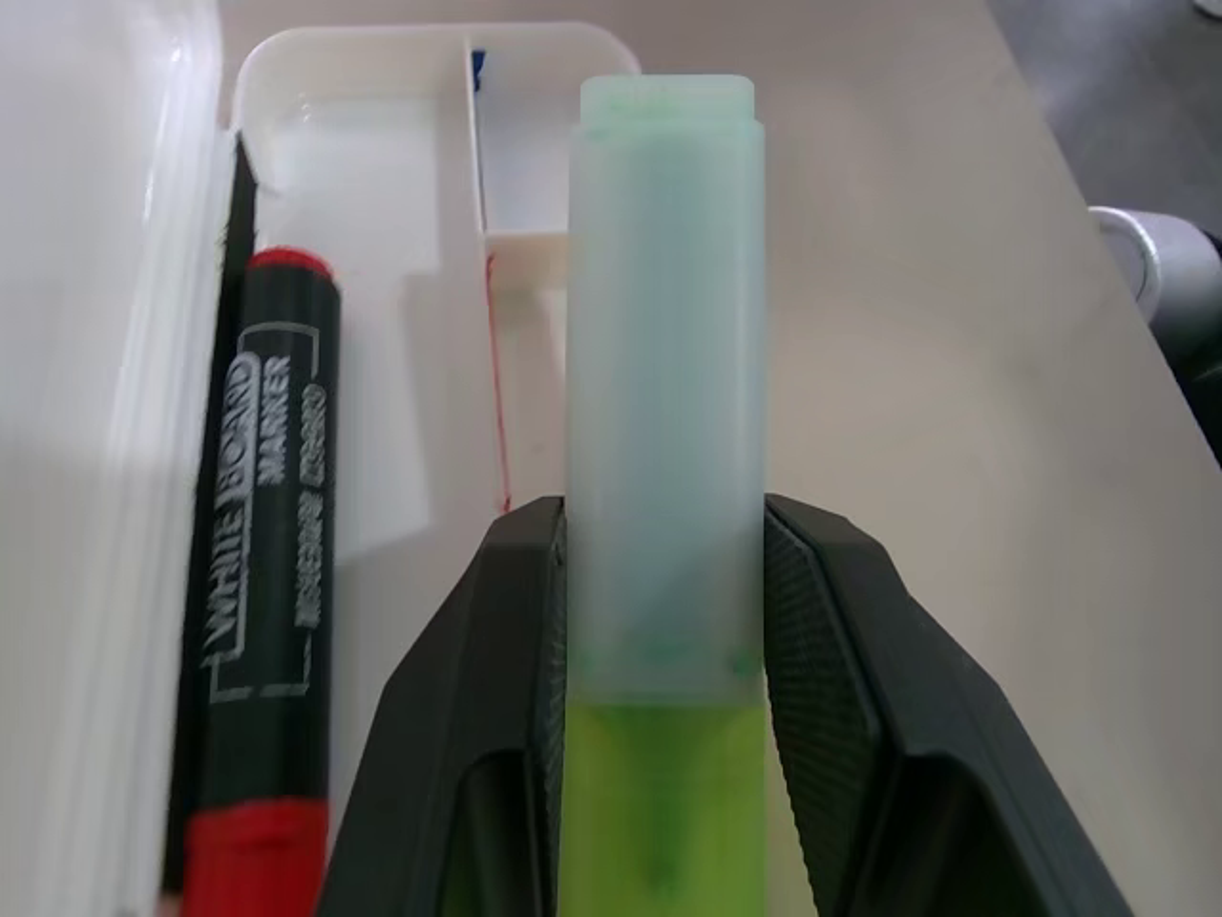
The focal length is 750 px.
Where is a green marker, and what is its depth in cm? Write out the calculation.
Location: (663, 362)
Edge pixels: (568, 495), (764, 495)
Size in pixels = 764 − 568 = 196 px
Actual size ≈ 2.4 cm
Distance = focal length × actual size / size in pixels = 750 × 2.4 / 196 = 9.2 cm
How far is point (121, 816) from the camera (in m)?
0.096
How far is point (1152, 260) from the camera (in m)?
0.310
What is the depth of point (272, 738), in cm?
10.1
